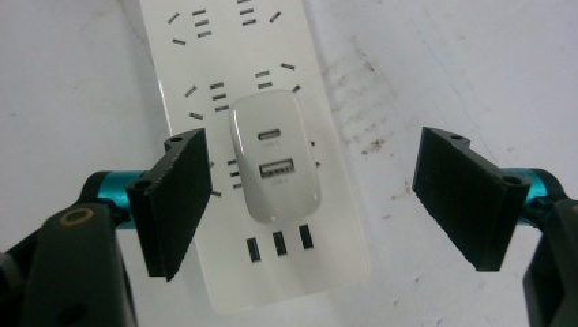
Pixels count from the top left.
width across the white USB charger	3.8 cm
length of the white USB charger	6.8 cm
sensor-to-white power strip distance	16.0 cm
